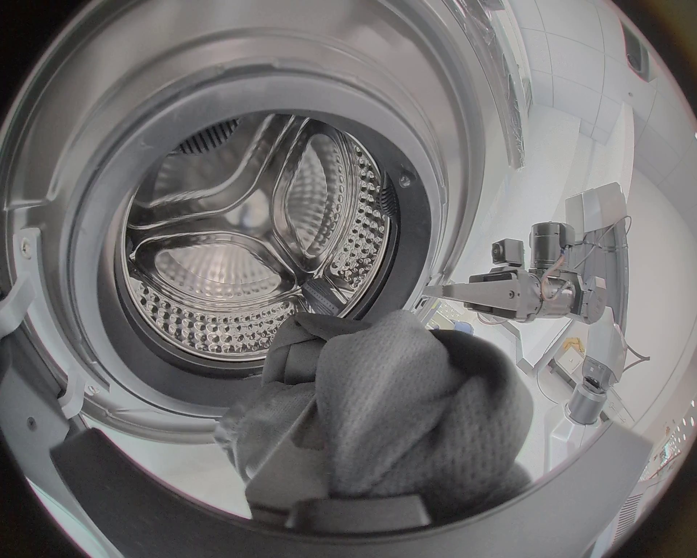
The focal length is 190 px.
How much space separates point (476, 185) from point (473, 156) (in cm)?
4.2

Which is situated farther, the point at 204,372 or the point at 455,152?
the point at 204,372

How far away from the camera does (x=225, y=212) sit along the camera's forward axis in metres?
0.293

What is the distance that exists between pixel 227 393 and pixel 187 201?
11.99 inches

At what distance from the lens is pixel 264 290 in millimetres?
449

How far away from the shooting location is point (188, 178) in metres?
0.230

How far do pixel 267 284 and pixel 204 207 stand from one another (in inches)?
9.24

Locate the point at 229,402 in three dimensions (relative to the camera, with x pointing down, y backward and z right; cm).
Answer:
(14.3, -17.1, -13.7)

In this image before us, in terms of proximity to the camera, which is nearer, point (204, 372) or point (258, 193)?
point (204, 372)

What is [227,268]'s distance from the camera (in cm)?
36.2

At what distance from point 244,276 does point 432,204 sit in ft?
1.325

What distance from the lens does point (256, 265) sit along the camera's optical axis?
0.402 metres

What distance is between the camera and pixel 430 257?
0.202m

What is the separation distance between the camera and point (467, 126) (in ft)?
0.363

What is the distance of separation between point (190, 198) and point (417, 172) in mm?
346

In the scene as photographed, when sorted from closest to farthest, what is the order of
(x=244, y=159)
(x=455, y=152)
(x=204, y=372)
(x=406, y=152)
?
(x=406, y=152) < (x=455, y=152) < (x=204, y=372) < (x=244, y=159)

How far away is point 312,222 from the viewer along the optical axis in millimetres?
423

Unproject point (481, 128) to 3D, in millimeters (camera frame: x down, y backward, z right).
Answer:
(-132, -115, 116)

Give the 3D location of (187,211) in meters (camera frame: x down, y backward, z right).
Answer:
(-0.116, -0.253, -0.278)

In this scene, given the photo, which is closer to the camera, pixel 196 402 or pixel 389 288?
pixel 196 402

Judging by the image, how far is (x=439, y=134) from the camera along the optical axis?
107 millimetres

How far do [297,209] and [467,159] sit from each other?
1.071 ft

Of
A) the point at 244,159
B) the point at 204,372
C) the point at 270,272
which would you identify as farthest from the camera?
the point at 270,272
